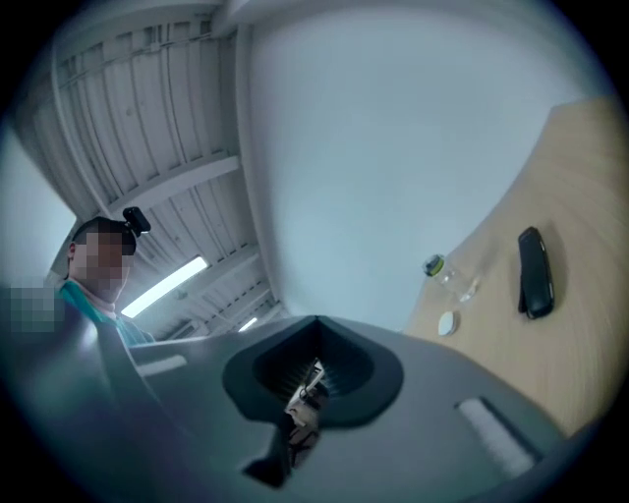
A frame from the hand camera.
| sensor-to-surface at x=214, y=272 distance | 2.026 m. |
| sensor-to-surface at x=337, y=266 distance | 1.272 m. |
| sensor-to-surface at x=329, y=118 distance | 0.606 m. |
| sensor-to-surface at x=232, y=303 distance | 3.104 m. |
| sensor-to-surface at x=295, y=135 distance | 0.801 m. |
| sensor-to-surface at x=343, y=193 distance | 0.828 m. |
